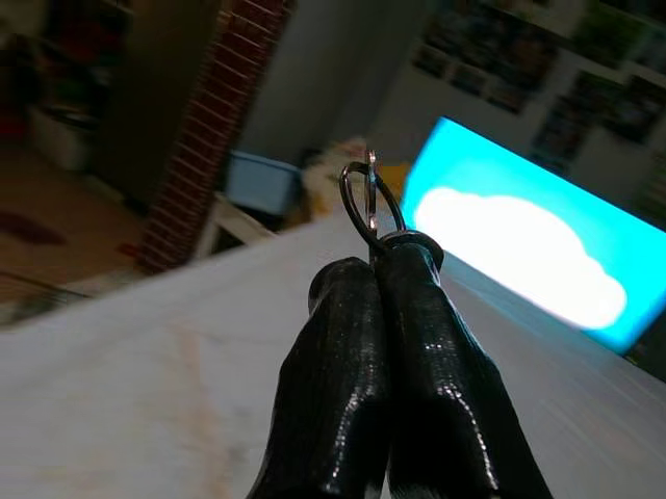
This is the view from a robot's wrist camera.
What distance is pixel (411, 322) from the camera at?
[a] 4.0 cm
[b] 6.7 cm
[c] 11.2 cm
[b]
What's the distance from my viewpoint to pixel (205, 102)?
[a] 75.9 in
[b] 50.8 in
[b]
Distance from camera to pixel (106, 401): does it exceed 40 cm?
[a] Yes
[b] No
[b]
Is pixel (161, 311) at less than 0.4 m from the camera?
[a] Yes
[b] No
[a]
